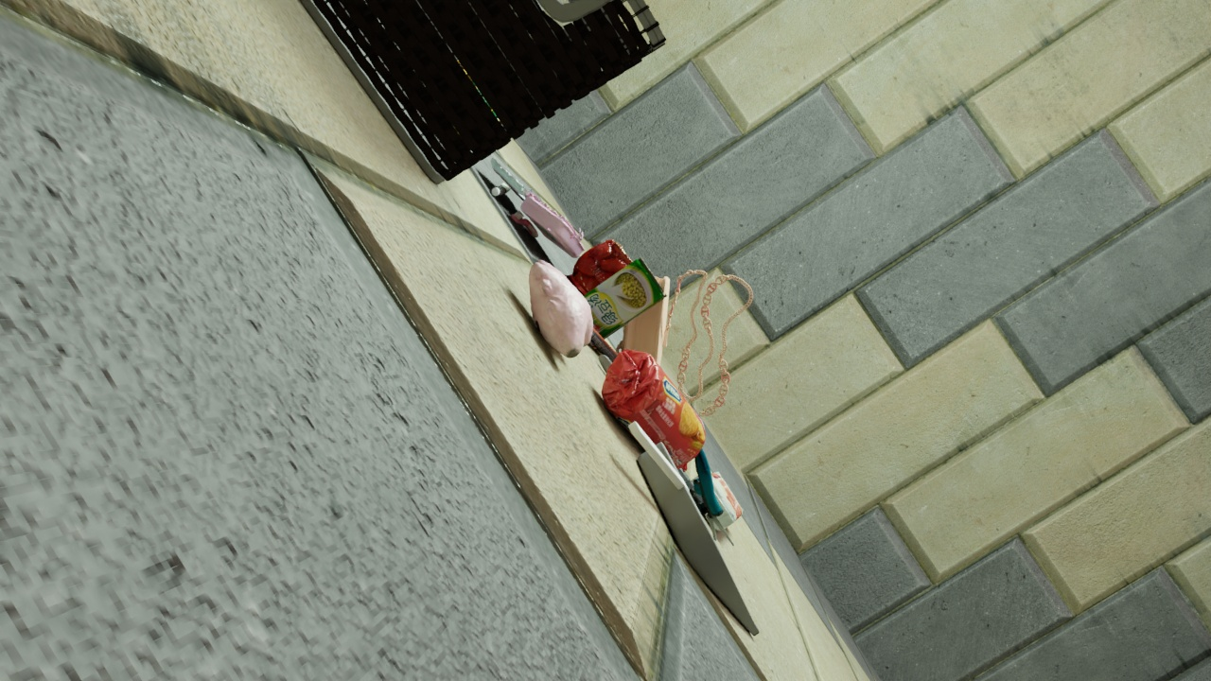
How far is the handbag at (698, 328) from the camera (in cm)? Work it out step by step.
Opposite edges: (752, 286), (679, 386)
Actual span ≈ 18.0 cm
Apparent span = √((752 - 679)² + (386 - 286)²) = 124 px
Focal length ≈ 870 px
Distance from the camera = focal length × actual span / apparent span = 870 × 18.0 / 124 = 126.3 cm
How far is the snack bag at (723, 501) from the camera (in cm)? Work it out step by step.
Opposite edges: (719, 473), (716, 530)
Actual span ≈ 8.0 cm
Apparent span = √((719 - 716)² + (530 - 473)²) = 57 px
Distance from the camera = focal length × actual span / apparent span = 870 × 8.0 / 57 = 122.1 cm
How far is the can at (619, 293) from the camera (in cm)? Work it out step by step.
Opposite edges: (594, 324), (656, 281)
Actual span ≈ 10.4 cm
Apparent span = √((656 - 594)² + (324 - 281)²) = 75 px
Distance from the camera = focal length × actual span / apparent span = 870 × 10.4 / 75 = 120.6 cm
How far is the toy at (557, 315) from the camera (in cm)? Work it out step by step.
Opposite edges: (528, 275), (589, 343)
Actual span ≈ 8.7 cm
Apparent span = √((589 - 528)² + (343 - 275)²) = 91 px
Distance from the camera = focal length × actual span / apparent span = 870 × 8.7 / 91 = 83.2 cm
